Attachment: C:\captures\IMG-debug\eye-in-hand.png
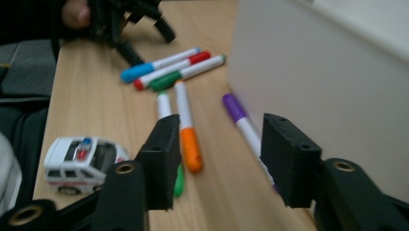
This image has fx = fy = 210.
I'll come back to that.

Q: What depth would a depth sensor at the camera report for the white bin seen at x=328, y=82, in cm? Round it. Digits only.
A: 13
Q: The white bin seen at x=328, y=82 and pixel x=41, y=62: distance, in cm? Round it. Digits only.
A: 161
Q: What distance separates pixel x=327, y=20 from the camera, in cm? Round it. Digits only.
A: 12
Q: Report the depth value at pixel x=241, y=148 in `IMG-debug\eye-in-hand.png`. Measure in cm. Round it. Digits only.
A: 23
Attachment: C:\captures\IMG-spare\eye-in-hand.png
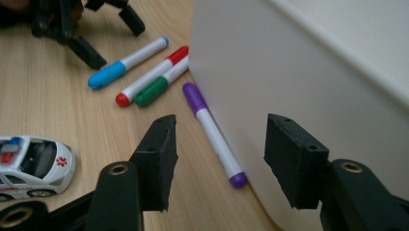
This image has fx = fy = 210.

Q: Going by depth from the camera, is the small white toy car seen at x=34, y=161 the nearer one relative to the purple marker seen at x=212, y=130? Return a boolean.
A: True
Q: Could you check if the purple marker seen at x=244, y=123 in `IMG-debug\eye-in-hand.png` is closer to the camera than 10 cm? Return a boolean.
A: False
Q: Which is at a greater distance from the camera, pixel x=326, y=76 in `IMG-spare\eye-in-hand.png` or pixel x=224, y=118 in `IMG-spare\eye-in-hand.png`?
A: pixel x=224, y=118 in `IMG-spare\eye-in-hand.png`
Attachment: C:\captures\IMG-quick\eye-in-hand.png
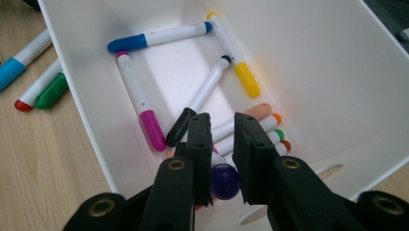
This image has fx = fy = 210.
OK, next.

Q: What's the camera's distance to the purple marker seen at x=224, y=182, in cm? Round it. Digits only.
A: 9
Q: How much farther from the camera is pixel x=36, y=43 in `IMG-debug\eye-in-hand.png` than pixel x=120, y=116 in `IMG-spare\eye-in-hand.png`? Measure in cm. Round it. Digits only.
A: 119
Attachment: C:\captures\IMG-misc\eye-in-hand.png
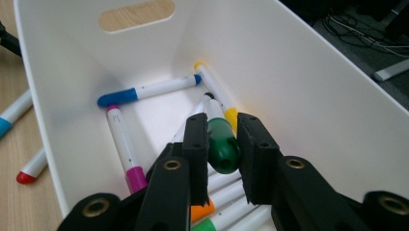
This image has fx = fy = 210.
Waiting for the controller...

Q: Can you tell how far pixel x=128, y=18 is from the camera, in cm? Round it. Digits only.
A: 37
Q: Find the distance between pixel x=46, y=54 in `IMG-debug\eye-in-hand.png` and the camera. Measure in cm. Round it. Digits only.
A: 135
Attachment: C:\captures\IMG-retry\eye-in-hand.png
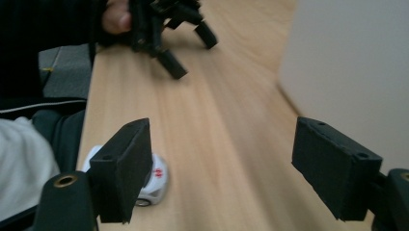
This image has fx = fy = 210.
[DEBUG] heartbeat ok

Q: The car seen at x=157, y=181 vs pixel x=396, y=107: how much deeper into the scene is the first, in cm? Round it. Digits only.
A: 4
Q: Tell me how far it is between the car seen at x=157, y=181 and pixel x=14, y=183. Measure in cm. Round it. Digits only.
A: 14
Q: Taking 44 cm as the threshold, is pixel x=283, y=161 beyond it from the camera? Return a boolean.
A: False
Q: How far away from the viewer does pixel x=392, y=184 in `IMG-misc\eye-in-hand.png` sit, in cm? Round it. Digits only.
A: 15
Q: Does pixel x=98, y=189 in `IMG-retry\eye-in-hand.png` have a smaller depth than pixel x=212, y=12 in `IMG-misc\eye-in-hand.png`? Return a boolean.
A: True
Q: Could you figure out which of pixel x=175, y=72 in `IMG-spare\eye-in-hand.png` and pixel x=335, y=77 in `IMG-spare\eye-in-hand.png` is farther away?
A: pixel x=175, y=72 in `IMG-spare\eye-in-hand.png`
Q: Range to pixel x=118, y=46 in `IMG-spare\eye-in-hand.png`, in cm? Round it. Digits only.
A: 30
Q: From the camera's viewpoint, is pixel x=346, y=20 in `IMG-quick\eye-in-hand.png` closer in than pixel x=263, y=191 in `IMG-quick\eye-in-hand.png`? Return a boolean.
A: False
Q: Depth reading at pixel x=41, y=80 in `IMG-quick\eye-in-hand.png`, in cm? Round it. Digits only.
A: 24
